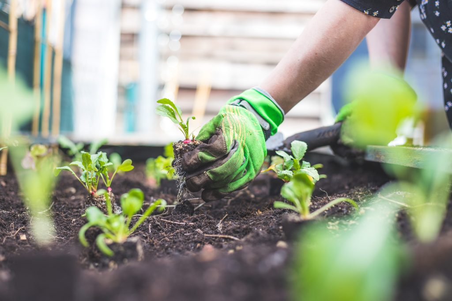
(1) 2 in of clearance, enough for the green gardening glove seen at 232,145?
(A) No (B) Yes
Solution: A
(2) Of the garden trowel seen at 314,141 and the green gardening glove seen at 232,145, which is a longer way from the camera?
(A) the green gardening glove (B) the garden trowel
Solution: B
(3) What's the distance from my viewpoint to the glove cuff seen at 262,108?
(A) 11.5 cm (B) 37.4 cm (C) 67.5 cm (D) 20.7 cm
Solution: C
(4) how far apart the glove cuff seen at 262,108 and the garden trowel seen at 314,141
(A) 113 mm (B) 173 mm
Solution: B
